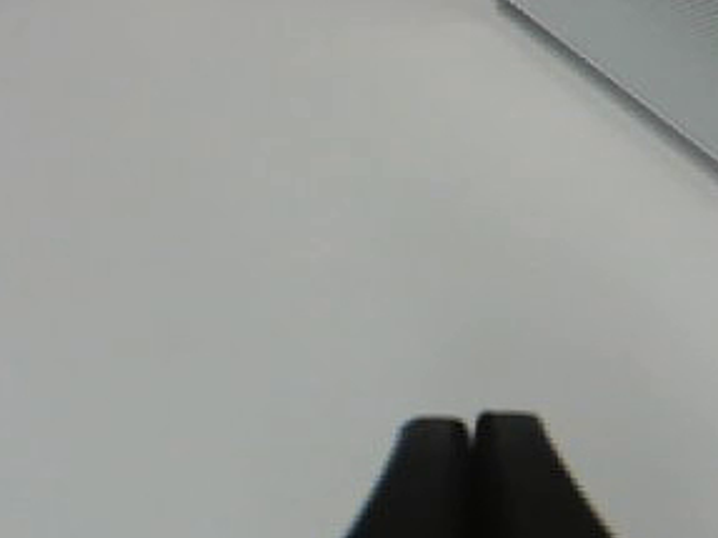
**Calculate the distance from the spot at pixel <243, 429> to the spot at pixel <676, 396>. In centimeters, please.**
Around 13.9cm, point to point.

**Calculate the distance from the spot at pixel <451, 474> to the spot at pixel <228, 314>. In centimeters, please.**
Around 33.8cm, point to point.

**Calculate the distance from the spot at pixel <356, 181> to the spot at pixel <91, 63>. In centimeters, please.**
Around 14.0cm, point to point.

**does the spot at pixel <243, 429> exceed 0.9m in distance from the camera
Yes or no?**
no

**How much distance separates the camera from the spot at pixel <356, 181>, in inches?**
Roughly 18.4in.

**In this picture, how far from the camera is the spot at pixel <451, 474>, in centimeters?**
Its depth is about 10.4cm.

